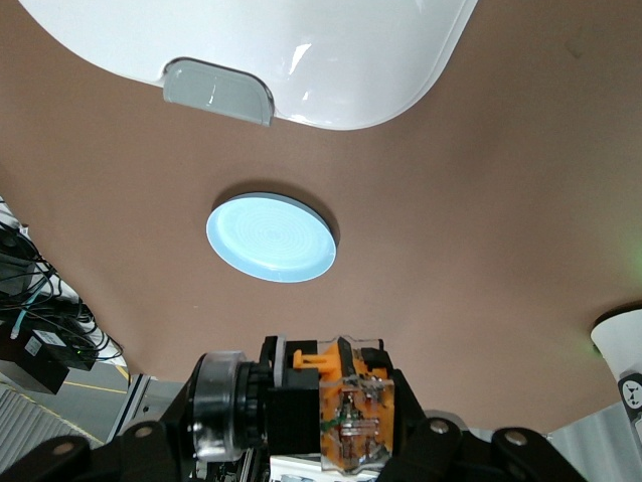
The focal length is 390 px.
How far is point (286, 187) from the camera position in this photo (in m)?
0.490

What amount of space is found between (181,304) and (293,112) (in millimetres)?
623

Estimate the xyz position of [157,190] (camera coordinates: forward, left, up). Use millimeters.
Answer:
(527, 221, 68)

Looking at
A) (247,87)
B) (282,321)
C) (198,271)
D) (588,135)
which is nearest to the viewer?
(247,87)

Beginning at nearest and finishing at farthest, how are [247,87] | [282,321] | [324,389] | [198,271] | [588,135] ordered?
[324,389] < [247,87] < [588,135] < [198,271] < [282,321]

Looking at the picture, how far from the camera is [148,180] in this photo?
0.516 meters

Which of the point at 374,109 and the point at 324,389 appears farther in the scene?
the point at 374,109

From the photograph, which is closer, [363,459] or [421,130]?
[363,459]

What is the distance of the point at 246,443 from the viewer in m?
0.122

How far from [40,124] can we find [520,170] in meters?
0.562

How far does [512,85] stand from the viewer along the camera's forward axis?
354 millimetres

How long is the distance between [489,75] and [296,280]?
38.8 cm

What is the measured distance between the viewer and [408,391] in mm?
133

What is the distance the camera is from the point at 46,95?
43.3 centimetres

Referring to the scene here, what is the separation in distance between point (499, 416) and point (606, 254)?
66.5 centimetres

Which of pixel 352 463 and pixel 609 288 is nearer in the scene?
pixel 352 463

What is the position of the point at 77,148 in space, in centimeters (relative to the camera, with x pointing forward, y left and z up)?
(48.9, 30.7, 11.7)

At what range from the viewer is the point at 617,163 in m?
0.399

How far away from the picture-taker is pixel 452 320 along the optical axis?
26.47 inches

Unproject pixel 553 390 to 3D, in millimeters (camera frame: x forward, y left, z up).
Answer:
(834, -506, -326)

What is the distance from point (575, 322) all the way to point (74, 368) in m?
1.139

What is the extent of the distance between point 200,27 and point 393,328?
2.037ft

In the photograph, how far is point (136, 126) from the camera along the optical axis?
0.450 meters
